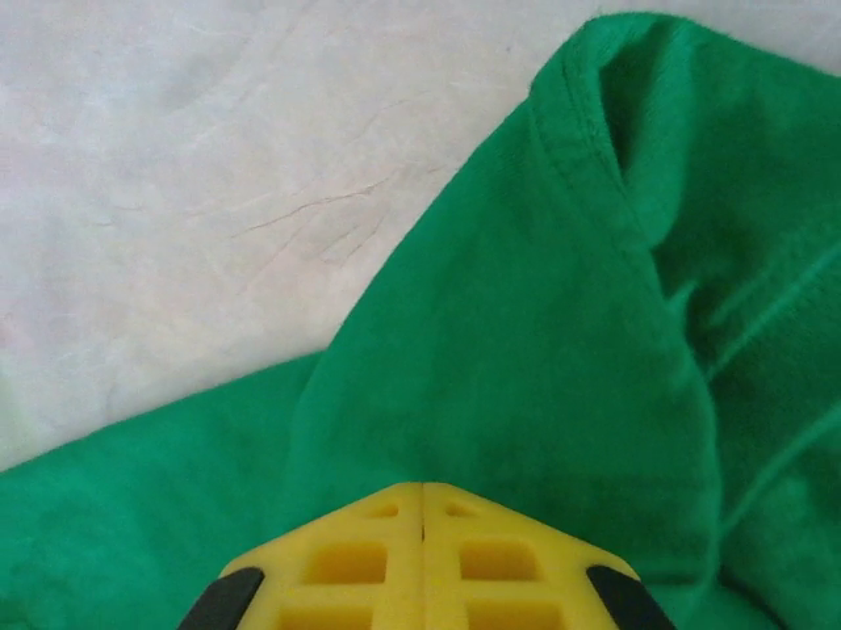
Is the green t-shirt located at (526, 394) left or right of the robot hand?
right

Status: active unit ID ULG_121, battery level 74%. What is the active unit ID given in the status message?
The active unit ID is ULG_121.

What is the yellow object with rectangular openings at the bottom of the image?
It appears to be the pair of closed fingers of a gripper.

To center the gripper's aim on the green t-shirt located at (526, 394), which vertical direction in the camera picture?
up

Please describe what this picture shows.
The picture shows a crumpled green garment or cloth lying on a pale, creased surface, with the yellow fingers of a gripper visible at the bottom edge.

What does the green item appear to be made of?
It appears to be made of soft woven or knitted fabric.

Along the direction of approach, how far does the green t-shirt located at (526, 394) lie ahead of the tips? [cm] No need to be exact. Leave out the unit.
2

